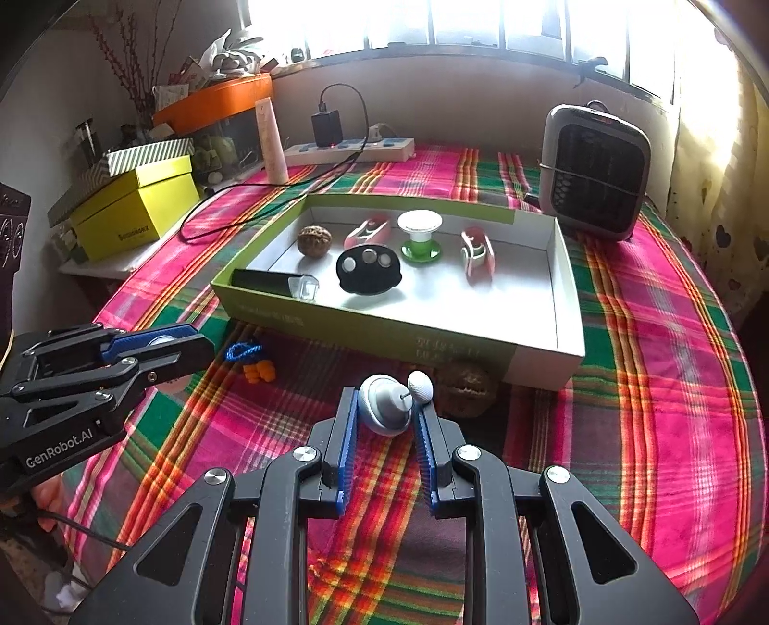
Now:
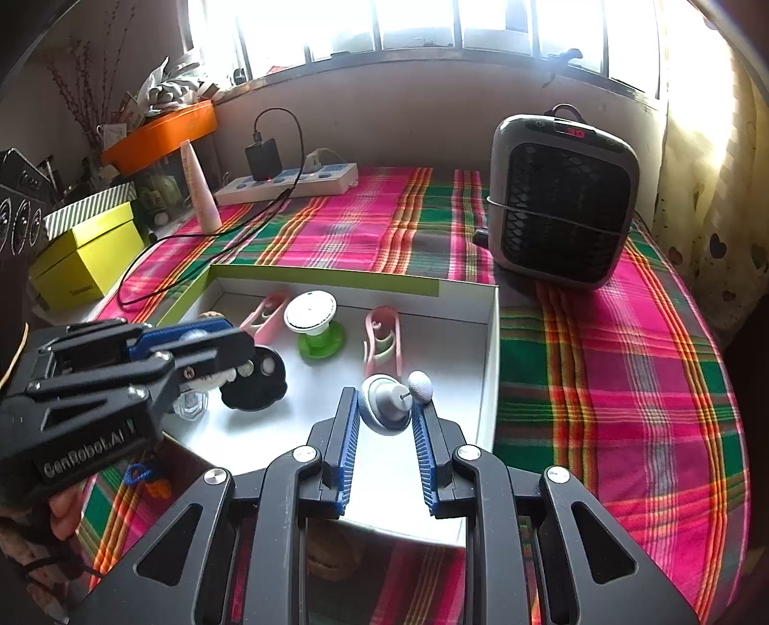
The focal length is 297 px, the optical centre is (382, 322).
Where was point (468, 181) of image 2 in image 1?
[510, 161]
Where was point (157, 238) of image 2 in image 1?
[216, 190]
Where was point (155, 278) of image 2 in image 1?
[225, 218]
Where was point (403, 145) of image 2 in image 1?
[452, 128]
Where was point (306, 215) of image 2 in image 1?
[377, 173]
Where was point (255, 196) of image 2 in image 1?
[320, 158]
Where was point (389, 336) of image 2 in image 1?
[481, 246]
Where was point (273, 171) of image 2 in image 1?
[336, 139]
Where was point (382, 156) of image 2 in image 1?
[432, 137]
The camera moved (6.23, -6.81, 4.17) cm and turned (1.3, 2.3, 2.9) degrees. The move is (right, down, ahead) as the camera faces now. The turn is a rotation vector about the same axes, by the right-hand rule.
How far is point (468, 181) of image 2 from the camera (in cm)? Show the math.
In image 1: (510, 161)
Lens distortion: too large to triangulate
Depth by eye ≈ 39.5 cm
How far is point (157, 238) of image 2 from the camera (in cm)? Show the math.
In image 1: (216, 190)
Lens distortion: too large to triangulate
Depth by eye ≈ 41.4 cm
